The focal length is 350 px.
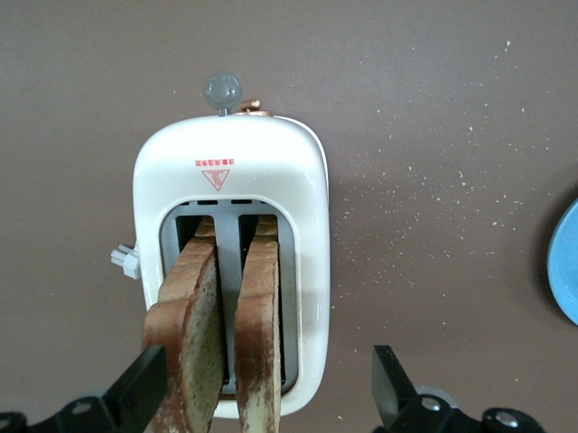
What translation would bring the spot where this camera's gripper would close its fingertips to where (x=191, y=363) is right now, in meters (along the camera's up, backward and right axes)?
(-0.013, -0.019, -0.043)

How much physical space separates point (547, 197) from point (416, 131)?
15.5cm

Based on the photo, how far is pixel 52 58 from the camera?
358 millimetres

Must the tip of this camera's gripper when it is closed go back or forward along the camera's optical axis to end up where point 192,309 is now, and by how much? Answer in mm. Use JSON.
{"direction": "forward", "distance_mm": 23}

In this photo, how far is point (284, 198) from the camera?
0.708 feet

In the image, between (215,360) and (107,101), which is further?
(107,101)

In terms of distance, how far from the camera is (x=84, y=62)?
357 millimetres

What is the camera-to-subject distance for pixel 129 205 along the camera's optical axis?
392 millimetres

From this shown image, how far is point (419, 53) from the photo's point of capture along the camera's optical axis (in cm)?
33.6

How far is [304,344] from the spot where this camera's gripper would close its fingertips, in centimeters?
8.2

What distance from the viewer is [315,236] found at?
0.733 ft

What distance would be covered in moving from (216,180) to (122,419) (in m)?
0.136

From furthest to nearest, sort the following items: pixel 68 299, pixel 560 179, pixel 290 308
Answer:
pixel 68 299 > pixel 560 179 > pixel 290 308

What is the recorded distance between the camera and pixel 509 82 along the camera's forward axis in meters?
0.338

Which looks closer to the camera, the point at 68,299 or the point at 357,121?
the point at 357,121

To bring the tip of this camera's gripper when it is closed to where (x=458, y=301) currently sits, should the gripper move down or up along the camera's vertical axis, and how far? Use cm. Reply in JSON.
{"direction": "down", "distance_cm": 3.1}

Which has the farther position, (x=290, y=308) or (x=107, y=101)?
(x=107, y=101)

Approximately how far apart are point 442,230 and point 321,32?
240mm

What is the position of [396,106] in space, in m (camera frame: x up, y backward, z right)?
(0.114, -0.350, 0.104)

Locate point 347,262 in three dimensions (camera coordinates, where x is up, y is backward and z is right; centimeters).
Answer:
(-4.8, -39.5, 6.2)

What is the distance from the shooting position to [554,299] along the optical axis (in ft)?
1.275

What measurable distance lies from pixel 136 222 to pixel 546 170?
388mm

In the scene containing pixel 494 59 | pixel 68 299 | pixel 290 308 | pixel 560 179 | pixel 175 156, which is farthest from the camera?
pixel 68 299

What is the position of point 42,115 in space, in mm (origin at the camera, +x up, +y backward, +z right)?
(114, -373, -268)

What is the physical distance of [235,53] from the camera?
0.347 meters

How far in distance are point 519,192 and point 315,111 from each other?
0.753 ft

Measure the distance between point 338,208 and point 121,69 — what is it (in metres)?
0.268
